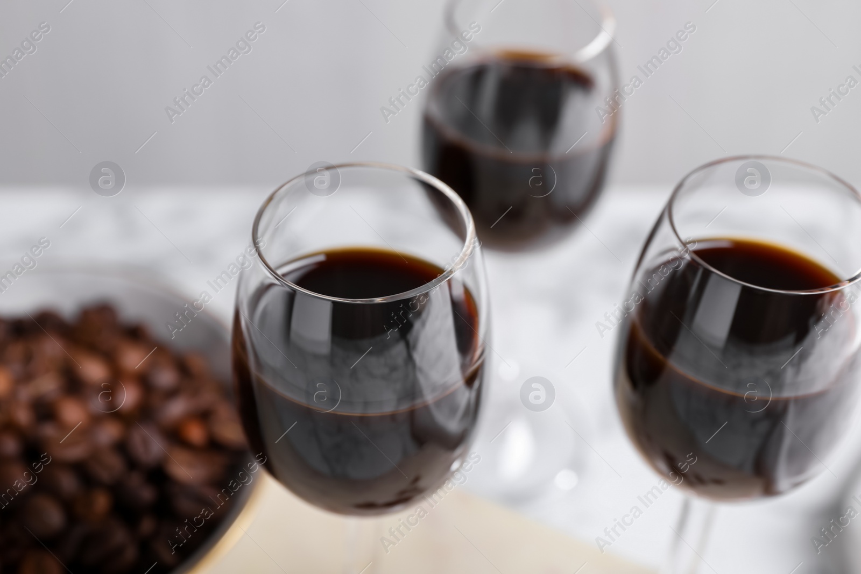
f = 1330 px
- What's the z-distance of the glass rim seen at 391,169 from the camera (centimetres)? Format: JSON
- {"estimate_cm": 28.7}
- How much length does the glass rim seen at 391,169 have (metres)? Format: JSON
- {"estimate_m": 0.046}
